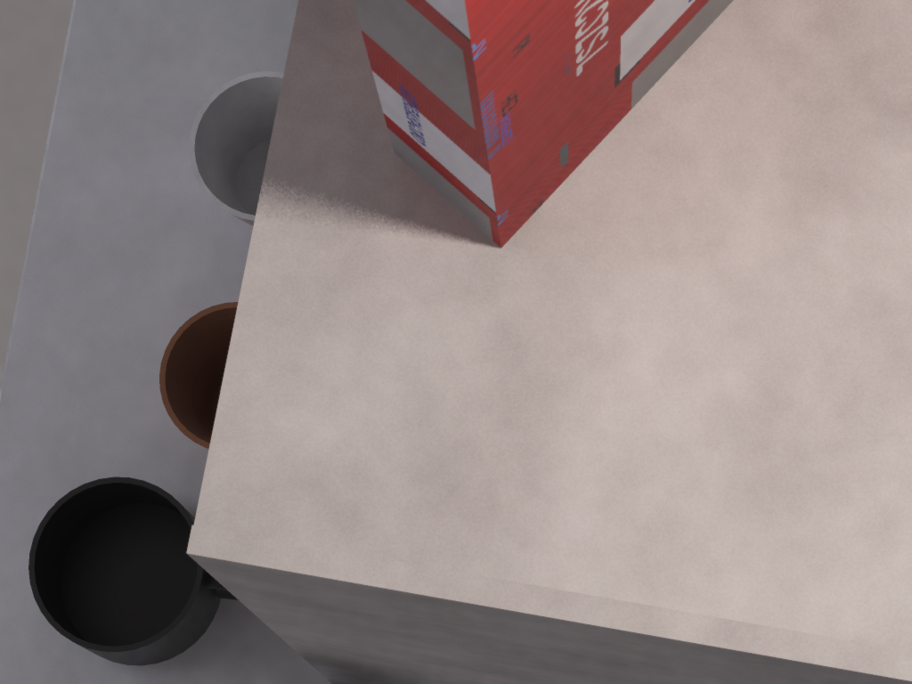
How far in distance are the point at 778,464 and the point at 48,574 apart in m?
0.634

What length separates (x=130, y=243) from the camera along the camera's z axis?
1.634 m

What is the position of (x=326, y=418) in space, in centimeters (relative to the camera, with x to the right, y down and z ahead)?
(-4.6, 2.7, 103.4)

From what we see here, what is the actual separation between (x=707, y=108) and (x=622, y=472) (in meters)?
0.136

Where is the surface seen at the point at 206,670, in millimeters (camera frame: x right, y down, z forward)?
(-135, 178, 1585)

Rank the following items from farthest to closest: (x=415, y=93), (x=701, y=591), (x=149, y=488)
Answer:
(x=149, y=488)
(x=701, y=591)
(x=415, y=93)

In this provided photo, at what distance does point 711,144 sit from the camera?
104.7 centimetres

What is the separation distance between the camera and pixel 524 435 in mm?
1030

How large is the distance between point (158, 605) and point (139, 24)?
331mm

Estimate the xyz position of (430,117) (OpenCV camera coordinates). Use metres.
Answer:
(-0.008, -0.072, 0.938)

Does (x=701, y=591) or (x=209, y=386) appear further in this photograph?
(x=209, y=386)

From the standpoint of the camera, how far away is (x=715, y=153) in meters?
1.046

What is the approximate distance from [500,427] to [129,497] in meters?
0.583

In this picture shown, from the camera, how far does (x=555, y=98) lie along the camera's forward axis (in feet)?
3.070

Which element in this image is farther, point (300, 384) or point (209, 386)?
point (209, 386)

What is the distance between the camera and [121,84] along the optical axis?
1.652m

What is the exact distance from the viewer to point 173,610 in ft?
5.211

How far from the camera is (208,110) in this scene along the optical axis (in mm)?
1564

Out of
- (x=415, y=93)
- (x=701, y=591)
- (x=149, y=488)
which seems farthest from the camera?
(x=149, y=488)

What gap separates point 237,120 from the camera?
5.244 ft

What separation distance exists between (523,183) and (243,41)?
0.687 m

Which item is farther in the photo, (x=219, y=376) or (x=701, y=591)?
(x=219, y=376)

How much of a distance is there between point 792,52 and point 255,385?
8.94 inches
